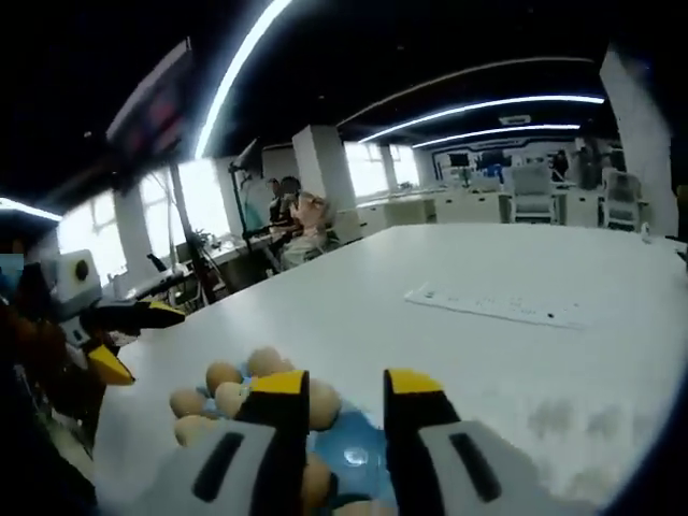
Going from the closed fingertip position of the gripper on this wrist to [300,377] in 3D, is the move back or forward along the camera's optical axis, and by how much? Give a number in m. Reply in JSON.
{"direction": "back", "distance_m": 0.030}

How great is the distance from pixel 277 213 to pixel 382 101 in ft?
9.24

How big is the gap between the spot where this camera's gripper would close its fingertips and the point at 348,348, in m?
0.15

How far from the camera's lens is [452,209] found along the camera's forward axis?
7.410 feet

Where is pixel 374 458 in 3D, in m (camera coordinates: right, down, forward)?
(0.018, 0.128, 0.109)

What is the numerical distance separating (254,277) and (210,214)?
2550 mm

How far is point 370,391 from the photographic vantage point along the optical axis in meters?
0.20

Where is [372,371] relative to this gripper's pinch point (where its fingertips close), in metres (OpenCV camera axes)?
(0.016, 0.058, 0.097)

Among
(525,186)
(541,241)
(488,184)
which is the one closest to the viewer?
(541,241)

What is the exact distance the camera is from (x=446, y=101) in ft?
10.81

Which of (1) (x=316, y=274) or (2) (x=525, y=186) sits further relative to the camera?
(2) (x=525, y=186)

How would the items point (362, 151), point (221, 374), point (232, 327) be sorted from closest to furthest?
point (221, 374)
point (232, 327)
point (362, 151)

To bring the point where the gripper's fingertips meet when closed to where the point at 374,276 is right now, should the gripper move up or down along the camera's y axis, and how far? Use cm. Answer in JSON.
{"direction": "up", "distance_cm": 3.2}

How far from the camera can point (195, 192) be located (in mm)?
3383

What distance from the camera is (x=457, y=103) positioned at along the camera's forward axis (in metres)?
3.29

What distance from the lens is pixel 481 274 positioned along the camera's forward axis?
374 millimetres

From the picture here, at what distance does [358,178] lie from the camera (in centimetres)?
532.9

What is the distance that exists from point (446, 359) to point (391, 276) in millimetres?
272

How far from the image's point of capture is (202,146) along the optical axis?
2.79 metres

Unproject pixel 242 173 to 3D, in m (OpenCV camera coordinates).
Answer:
(-0.882, -0.782, 1.648)

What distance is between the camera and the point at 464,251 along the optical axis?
1.717 ft

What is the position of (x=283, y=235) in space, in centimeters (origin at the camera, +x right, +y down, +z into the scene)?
(-64.9, -30.8, 222.7)

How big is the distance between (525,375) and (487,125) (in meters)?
6.58

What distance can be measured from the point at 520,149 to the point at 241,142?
22.818ft

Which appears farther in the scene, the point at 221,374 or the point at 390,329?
the point at 390,329

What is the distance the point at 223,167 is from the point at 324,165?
207.6 cm

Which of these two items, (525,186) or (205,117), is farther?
(205,117)
